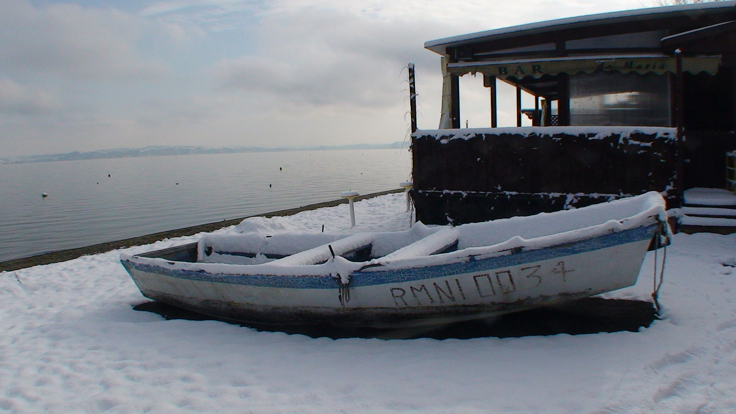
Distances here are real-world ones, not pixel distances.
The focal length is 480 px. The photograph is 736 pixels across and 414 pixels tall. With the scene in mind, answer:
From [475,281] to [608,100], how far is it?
8.34 m

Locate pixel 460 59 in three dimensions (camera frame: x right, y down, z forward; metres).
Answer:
(2.17, -3.45, 11.30)

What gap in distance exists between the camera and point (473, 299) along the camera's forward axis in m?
4.84

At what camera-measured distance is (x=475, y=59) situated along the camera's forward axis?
1131 centimetres

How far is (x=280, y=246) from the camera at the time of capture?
24.1ft

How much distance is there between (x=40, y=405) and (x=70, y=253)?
8073mm

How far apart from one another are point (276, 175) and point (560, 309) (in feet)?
176

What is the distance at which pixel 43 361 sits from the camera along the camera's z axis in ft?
16.5

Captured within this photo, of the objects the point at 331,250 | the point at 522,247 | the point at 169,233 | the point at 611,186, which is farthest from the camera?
the point at 169,233

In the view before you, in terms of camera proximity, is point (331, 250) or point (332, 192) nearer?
point (331, 250)

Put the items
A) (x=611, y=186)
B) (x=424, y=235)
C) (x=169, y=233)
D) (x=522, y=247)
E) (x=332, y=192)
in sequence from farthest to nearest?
(x=332, y=192) → (x=169, y=233) → (x=611, y=186) → (x=424, y=235) → (x=522, y=247)

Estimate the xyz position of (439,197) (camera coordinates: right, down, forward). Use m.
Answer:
(1.52, -0.21, 10.31)

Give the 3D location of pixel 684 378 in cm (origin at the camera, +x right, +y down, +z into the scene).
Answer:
(245, 133, 373)

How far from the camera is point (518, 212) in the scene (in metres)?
9.41

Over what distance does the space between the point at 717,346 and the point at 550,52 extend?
7.77m

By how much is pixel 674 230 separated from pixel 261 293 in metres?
6.84

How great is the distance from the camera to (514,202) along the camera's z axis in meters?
9.41

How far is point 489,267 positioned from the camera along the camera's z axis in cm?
459

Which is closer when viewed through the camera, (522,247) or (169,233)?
(522,247)

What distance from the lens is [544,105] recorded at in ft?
64.3

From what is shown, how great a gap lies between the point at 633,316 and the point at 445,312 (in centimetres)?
208

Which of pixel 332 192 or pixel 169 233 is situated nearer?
pixel 169 233

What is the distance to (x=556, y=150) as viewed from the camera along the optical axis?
884 cm
